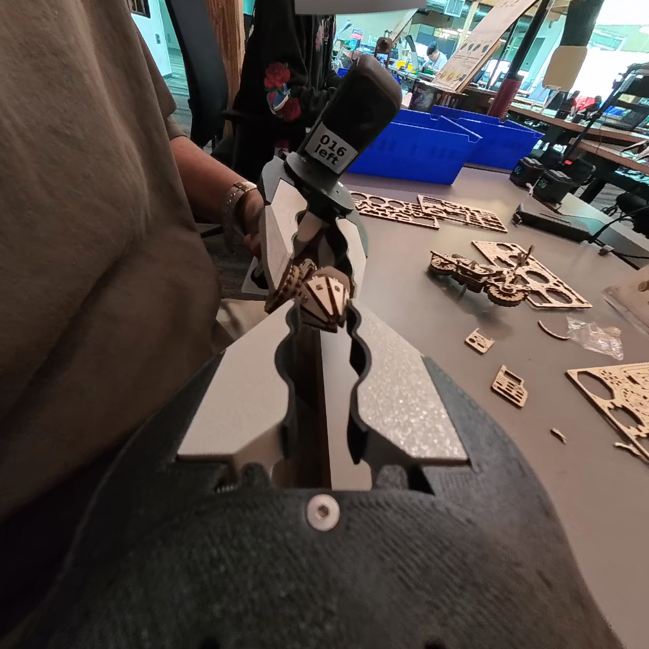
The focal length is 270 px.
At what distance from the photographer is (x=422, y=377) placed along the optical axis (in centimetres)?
8.5

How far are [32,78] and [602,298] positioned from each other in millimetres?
605

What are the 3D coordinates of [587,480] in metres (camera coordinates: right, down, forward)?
(0.199, 0.118, 0.206)

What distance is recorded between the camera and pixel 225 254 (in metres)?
1.503

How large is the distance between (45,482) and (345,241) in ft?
0.723

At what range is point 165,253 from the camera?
240 mm

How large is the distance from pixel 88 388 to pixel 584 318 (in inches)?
20.12

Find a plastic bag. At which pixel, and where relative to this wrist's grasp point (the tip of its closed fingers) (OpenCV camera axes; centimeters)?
(597, 337), offset (32.5, 3.0, 17.2)

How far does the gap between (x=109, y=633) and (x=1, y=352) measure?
120mm

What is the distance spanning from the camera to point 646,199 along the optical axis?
153.0cm

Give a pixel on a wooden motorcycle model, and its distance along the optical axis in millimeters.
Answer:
(474, 275), 331 millimeters

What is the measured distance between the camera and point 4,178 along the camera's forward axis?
10.4 cm

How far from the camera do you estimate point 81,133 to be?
14.3cm

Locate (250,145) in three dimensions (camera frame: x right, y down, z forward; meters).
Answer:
(-0.278, -0.671, 1.023)

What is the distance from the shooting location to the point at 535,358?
28.9 cm

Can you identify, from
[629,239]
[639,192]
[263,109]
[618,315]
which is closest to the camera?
[618,315]

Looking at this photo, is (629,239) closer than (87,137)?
No

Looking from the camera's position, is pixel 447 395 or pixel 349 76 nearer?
pixel 447 395

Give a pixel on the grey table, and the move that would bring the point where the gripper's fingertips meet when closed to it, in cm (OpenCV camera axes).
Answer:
(421, 333), offset (10.3, 2.4, 13.6)

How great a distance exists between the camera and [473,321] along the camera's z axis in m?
0.317
